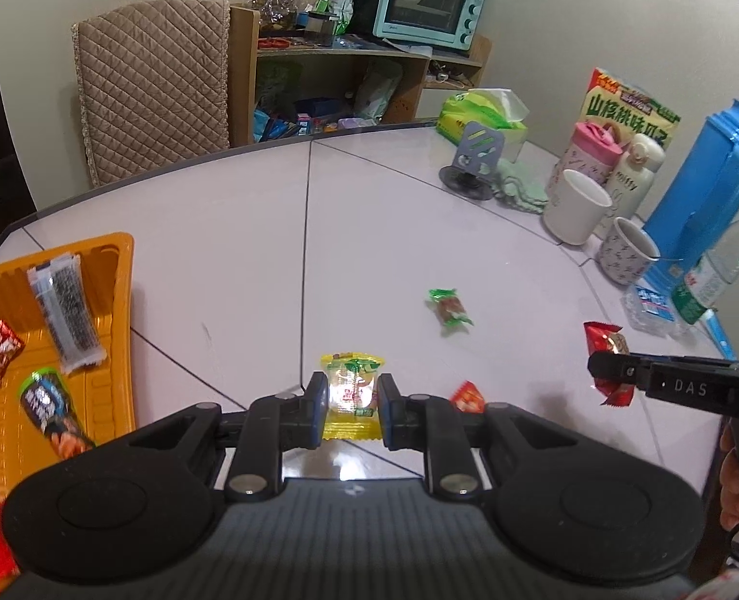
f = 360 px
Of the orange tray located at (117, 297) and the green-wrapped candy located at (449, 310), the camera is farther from the green-wrapped candy.
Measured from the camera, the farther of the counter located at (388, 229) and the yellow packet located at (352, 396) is the counter.
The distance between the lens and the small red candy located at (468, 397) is two hundred sixty-four millimetres.
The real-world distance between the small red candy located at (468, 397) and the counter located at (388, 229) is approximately two hundred thirteen millimetres.
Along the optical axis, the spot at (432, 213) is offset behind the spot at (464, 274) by sixty-two millimetres.
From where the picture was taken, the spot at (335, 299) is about three hundred twenty-two millimetres away.
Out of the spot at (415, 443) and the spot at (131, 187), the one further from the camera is the spot at (131, 187).
